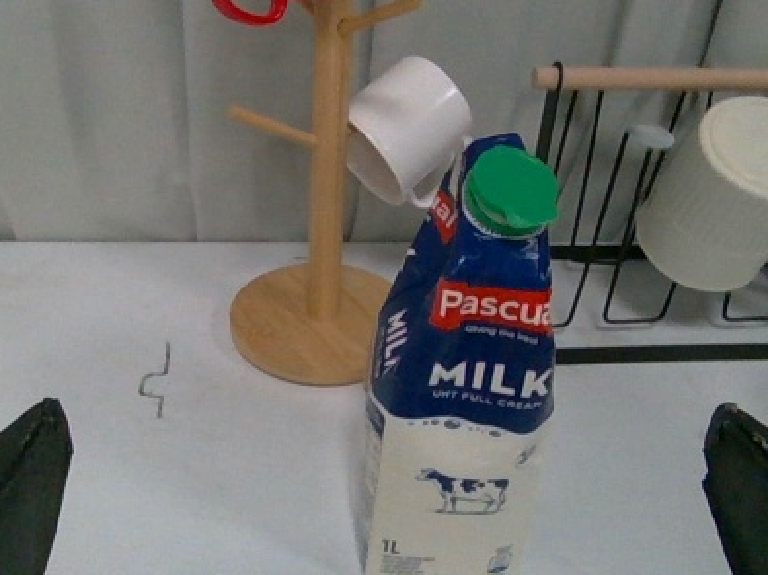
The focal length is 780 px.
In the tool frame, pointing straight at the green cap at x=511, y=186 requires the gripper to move down.
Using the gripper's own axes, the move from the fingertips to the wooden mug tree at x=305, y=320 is 0.6 cm left, 23.5 cm down and 35.0 cm forward.
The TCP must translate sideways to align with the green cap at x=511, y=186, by 6.3 cm right.
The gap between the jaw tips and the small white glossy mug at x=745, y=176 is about 39.2 cm.
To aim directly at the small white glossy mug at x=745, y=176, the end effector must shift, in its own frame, down.
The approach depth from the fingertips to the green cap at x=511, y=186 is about 16.2 cm.
